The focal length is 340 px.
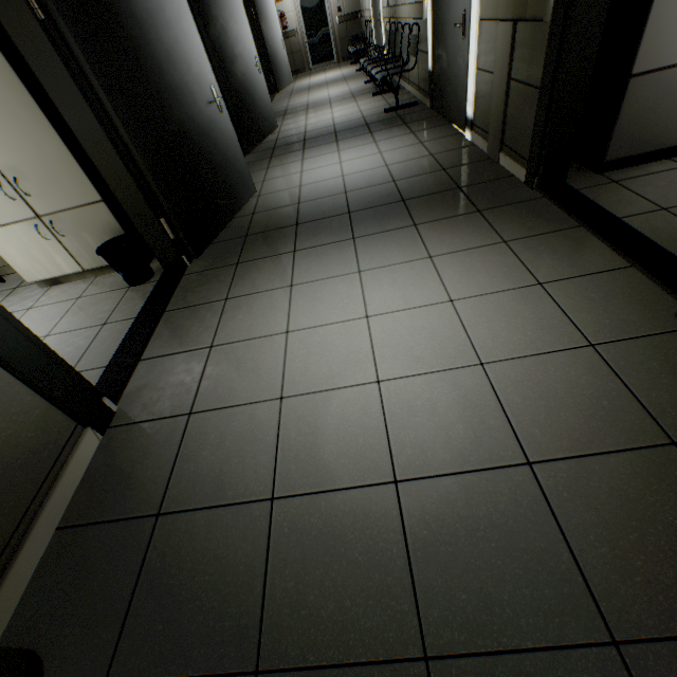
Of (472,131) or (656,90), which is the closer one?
(656,90)

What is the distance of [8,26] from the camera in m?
1.91

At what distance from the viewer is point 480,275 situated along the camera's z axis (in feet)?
6.88

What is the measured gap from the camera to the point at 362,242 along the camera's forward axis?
2.69 metres

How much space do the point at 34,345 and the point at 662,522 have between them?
2.49 m

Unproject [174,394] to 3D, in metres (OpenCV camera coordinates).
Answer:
(-0.93, 0.31, 1.92)

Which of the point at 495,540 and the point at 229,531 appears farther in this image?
the point at 229,531

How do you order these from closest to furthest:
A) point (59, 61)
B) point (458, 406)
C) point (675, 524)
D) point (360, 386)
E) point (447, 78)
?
point (675, 524), point (458, 406), point (360, 386), point (59, 61), point (447, 78)

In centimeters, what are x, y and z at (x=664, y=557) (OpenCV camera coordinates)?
(96, 65, 100)

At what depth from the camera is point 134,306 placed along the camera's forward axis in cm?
272

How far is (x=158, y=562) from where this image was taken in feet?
4.22

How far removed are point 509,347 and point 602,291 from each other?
0.65 meters

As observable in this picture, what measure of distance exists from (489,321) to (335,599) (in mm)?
1435

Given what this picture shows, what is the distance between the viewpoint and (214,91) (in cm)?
321

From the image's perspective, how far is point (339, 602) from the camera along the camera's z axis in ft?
3.56

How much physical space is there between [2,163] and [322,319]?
2.73m

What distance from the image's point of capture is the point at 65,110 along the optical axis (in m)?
2.18

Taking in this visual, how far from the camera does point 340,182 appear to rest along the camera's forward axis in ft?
12.2

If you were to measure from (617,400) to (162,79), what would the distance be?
3.60 metres

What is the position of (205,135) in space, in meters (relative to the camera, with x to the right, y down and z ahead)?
(-1.22, -1.87, 3.12)

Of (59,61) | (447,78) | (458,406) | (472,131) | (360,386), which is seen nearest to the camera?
(458,406)

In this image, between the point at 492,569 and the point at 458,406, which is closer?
the point at 492,569

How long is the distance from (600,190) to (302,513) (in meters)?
2.98
